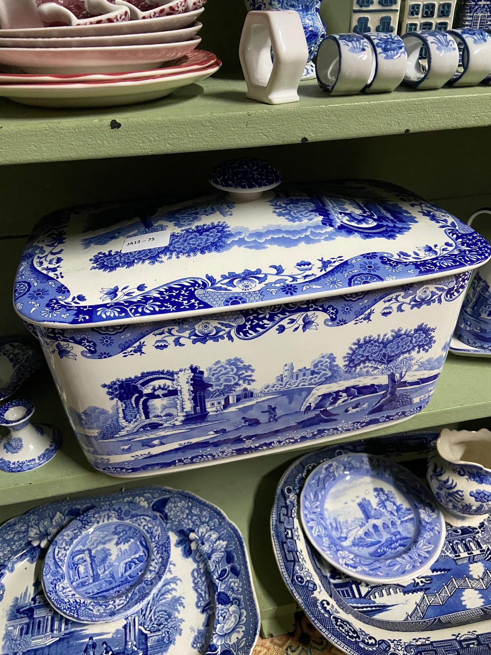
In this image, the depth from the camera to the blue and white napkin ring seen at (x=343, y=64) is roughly 49.2 cm.
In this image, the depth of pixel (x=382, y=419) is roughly 64.0 cm.
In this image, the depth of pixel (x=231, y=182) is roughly 57.2 cm.
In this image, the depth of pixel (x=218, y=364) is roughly 54.3 cm.
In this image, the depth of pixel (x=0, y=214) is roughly 67.0 cm.
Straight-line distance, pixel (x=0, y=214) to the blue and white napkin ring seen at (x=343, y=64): 37.9 cm.
